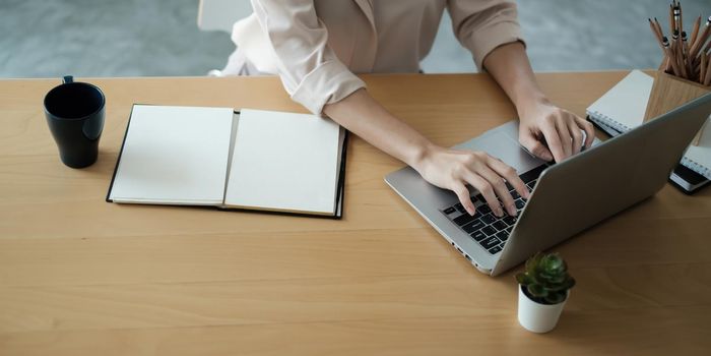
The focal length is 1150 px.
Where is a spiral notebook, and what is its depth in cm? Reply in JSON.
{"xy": [632, 116], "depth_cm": 157.1}
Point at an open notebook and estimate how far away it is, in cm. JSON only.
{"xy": [231, 160], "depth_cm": 147.7}
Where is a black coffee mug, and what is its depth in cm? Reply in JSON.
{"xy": [75, 121], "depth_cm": 140.0}
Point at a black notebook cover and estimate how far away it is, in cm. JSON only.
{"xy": [339, 183], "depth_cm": 145.6}
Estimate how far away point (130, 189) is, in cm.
141.8
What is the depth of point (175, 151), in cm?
147.4
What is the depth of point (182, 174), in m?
1.444
